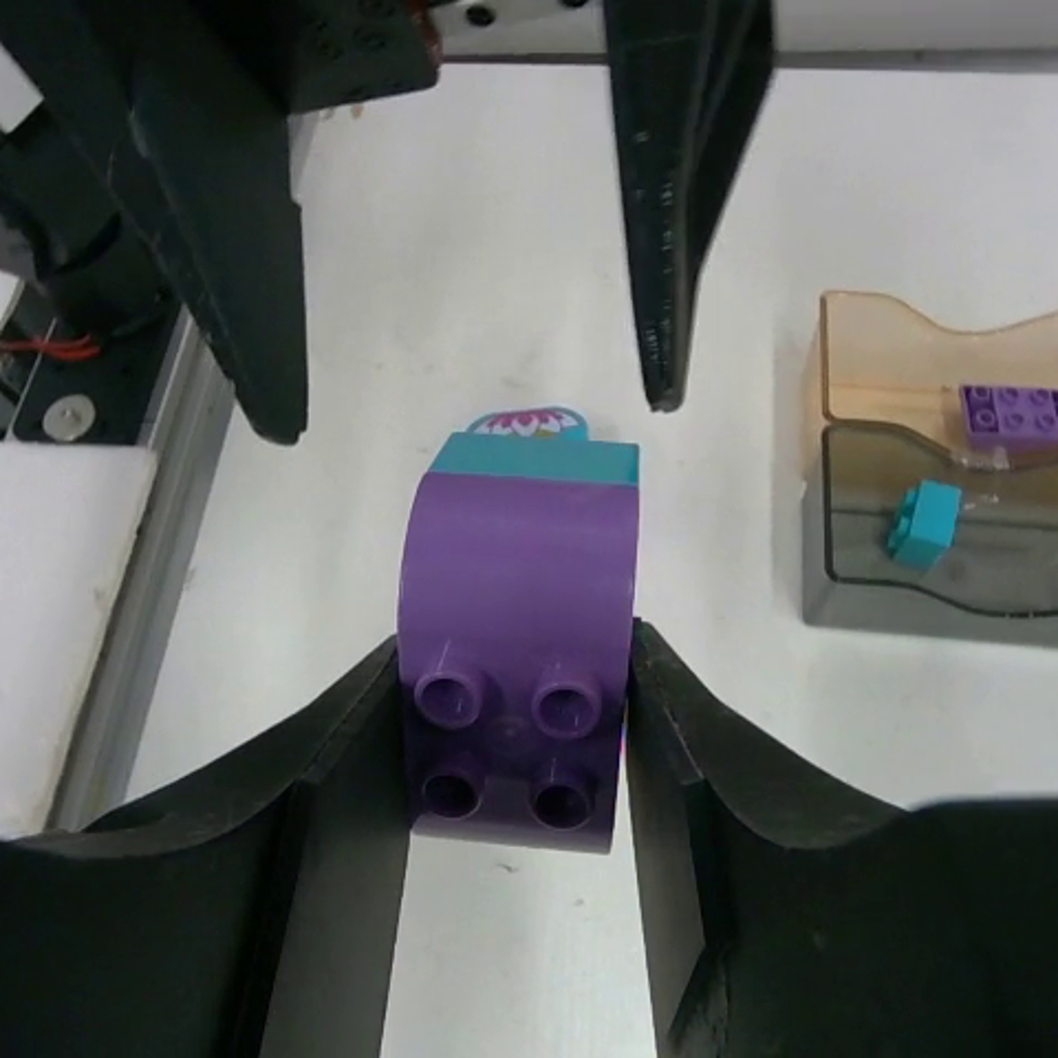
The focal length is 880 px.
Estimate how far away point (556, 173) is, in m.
0.571
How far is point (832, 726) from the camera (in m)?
0.404
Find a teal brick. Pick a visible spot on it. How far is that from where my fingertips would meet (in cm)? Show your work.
Where the fingertips would meet: at (522, 648), depth ≈ 14.9 cm
Teal brick: at (468, 452), depth ≈ 13.6 cm
Ahead = object depth - fingertip depth = 13.6 - 14.9 = -1.3 cm
Right of the fingertips ≈ -0.8 cm
Down from the fingertips ≈ -3.2 cm
Straight-line distance = √(ahead² + right² + down²) = √((-1.3)² + (-0.8)² + (-3.2)²) = 3.5 cm
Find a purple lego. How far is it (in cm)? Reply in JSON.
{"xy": [1006, 417], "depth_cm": 44.4}
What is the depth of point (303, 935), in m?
0.074
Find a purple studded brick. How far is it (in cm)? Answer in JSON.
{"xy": [516, 563], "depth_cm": 11.9}
